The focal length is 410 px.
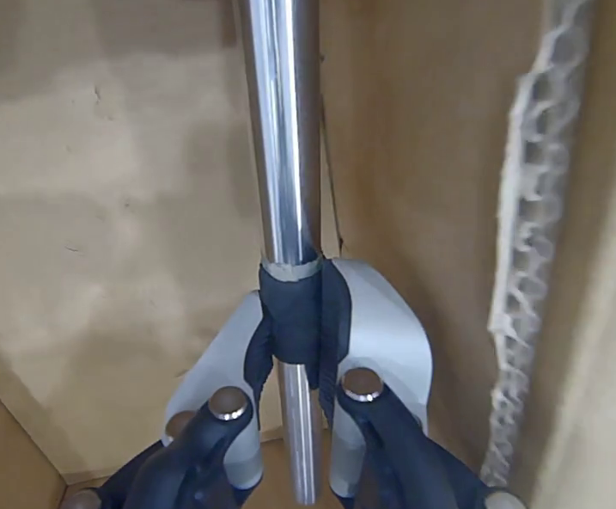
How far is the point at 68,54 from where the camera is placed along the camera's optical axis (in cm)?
16.7

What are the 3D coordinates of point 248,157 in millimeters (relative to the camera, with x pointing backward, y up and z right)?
(-198, 44, -29)

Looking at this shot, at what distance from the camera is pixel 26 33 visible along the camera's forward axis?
16.0 centimetres

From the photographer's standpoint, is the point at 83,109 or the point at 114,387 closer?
the point at 83,109

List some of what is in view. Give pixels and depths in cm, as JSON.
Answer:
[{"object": "shiny metal rod", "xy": [275, 76], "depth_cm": 8.4}]

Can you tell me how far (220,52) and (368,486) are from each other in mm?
169

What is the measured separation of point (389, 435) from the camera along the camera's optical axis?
0.075 m

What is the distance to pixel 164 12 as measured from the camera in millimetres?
165

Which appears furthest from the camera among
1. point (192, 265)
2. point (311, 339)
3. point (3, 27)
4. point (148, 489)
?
point (192, 265)

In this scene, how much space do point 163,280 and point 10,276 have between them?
0.075 metres

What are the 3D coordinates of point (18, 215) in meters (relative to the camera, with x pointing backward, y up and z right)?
(-0.193, 0.017, -0.137)

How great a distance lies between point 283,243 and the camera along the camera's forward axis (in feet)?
0.348

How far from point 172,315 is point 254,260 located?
5.7cm

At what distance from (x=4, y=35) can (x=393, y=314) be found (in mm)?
183

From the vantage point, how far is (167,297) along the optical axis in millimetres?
226

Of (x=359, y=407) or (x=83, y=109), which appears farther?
(x=83, y=109)

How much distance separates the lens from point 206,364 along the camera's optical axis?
0.326 ft

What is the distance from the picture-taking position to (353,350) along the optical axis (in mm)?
93
